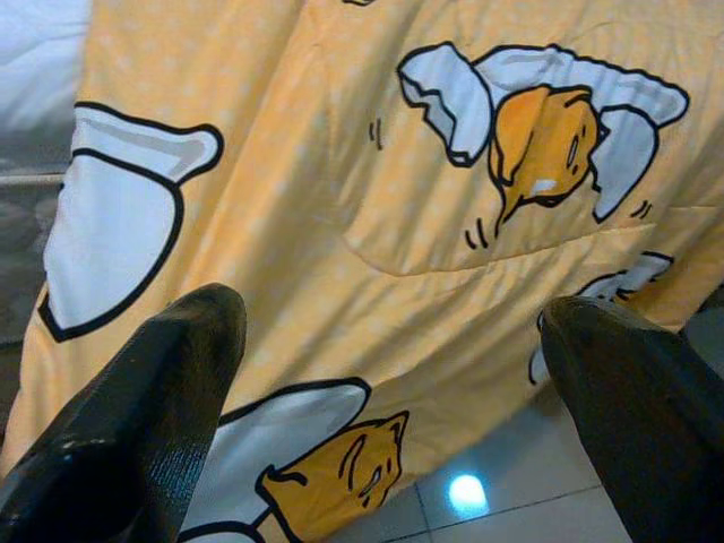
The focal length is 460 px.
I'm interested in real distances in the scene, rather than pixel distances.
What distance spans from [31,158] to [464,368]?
1.315 ft

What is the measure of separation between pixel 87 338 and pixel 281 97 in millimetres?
194

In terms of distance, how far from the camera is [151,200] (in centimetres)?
27.1

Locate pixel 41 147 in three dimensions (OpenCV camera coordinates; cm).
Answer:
(-25.6, -9.8, 36.9)

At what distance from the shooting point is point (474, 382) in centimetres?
43.3

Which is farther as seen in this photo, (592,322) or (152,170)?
(152,170)

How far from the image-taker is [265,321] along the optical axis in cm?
27.7

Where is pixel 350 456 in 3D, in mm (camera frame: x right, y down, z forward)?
(-8, 142, 351)

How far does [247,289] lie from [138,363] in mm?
201

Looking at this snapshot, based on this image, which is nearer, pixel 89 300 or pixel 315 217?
pixel 89 300

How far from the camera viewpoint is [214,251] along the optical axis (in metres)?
0.266

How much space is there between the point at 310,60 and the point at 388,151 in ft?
0.290

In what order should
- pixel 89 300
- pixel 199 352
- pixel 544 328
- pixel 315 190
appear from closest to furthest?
pixel 199 352 < pixel 544 328 < pixel 89 300 < pixel 315 190

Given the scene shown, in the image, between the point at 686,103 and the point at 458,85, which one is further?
the point at 686,103

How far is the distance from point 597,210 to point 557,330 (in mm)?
439

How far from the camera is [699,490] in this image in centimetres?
6.1

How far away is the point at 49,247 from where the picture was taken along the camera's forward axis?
25.4 centimetres

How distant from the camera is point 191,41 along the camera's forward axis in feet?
1.068

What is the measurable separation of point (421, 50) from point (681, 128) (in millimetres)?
313

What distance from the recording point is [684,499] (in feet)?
0.209

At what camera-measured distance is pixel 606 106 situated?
0.454 metres

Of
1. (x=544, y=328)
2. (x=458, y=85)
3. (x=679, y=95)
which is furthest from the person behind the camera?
(x=679, y=95)

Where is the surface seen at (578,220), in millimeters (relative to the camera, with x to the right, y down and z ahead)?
(222, -50, 469)
